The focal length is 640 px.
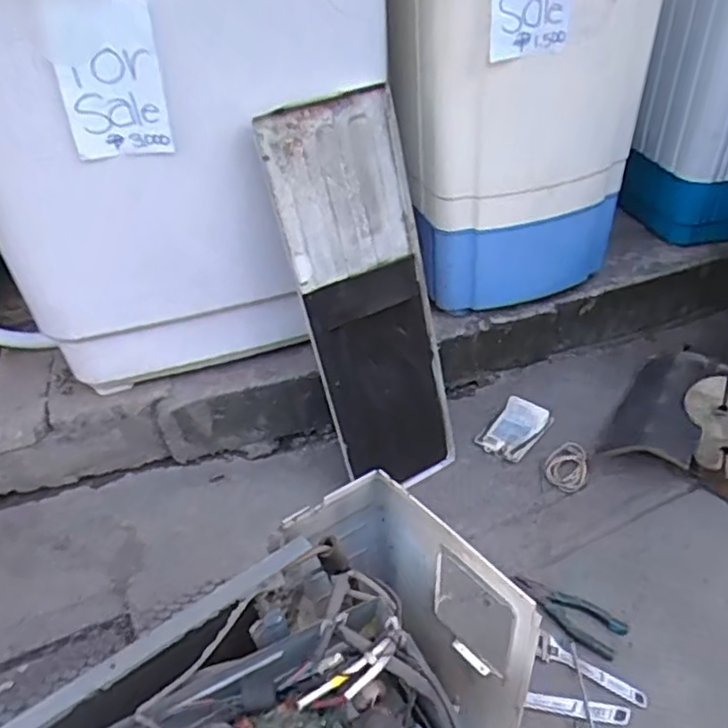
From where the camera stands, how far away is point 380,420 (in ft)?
4.18

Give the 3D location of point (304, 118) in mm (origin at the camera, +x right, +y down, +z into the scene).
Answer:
(-95, -395, 1023)

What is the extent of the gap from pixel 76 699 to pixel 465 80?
112.0cm

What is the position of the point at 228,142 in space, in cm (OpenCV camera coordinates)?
(-21.3, -34.6, 99.5)

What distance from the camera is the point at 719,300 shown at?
1540 millimetres

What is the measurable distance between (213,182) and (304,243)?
0.583 ft

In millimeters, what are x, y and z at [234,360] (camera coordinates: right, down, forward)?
(-265, -6, 1301)

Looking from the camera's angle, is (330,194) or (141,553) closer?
(330,194)

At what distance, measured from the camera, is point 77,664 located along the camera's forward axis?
1.10 meters

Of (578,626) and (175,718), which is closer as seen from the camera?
(175,718)

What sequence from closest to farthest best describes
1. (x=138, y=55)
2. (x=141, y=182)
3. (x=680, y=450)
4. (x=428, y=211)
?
(x=138, y=55) < (x=141, y=182) < (x=680, y=450) < (x=428, y=211)

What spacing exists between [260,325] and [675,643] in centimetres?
91.3

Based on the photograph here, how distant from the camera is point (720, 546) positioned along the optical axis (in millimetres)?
1131

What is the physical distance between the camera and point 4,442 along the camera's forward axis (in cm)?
126.4

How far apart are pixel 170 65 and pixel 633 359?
1177mm

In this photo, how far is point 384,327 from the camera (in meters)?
1.21

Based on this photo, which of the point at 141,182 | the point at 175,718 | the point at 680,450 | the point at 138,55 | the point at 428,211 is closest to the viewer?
the point at 175,718

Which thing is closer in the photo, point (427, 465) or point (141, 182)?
point (141, 182)

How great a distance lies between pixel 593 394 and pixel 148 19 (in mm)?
1103

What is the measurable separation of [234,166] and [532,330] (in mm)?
762

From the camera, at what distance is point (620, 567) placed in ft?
3.76

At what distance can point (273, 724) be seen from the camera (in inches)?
23.49

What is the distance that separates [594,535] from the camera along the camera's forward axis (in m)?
1.20
